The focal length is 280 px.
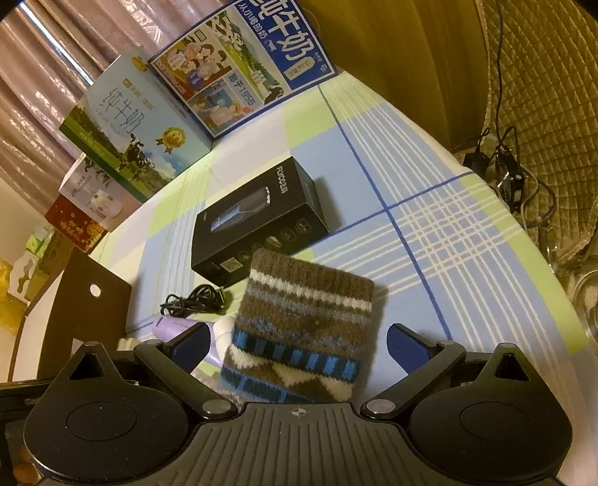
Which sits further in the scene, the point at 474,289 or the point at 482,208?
the point at 482,208

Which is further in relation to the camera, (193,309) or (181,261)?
(181,261)

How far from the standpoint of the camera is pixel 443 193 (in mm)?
215

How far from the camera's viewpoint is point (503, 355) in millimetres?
68

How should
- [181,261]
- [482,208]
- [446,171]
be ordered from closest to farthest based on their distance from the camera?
[482,208]
[446,171]
[181,261]

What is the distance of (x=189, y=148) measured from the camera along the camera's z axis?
0.484m

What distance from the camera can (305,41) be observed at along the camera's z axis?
14.97 inches

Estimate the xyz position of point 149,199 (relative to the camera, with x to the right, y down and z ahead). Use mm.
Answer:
(-323, -128, 539)

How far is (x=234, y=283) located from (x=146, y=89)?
1.274 feet

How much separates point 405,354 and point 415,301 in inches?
3.12

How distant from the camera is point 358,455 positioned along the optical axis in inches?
1.65

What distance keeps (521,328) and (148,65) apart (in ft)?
2.022

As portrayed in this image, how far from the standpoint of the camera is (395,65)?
20.43 inches

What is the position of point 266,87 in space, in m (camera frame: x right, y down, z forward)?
(-0.059, -0.316, 0.446)

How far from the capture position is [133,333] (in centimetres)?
32.5

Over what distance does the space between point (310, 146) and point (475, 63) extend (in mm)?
635

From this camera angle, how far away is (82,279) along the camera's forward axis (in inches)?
11.70

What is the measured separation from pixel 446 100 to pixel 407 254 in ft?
2.187

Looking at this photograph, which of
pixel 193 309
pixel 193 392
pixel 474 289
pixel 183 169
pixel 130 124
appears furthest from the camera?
pixel 183 169

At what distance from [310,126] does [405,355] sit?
351 mm

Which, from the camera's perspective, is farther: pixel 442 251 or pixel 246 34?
pixel 246 34

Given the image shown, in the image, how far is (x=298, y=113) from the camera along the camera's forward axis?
0.414m

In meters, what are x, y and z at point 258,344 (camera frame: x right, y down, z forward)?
(-0.025, 0.055, 0.172)
